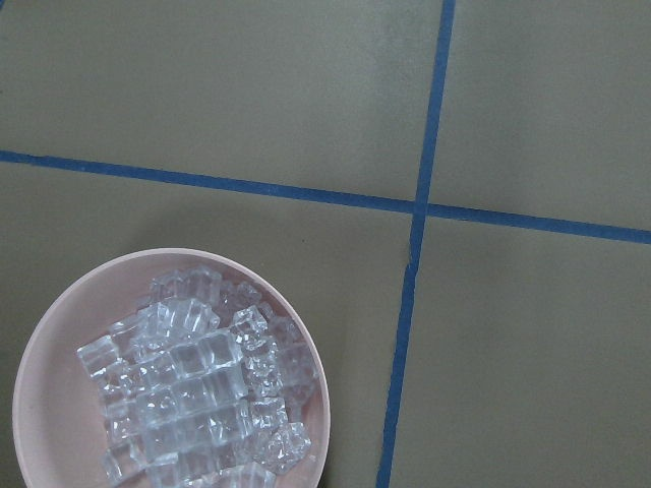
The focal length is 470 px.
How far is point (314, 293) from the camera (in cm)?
38.0
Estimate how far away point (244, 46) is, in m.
0.40
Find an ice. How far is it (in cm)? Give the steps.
Pixel: (100, 353)
Opposite edges: (92, 341), (105, 366)
Span in pixels = √((105 − 92)² + (366 − 341)²) = 28 px
Real span ≈ 2.1 cm
Distance from the camera = focal length × real span / span in pixels = 470 × 2.1 / 28 = 35.2 cm
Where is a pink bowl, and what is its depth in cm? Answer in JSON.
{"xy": [59, 437], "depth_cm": 32.2}
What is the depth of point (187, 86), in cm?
40.5
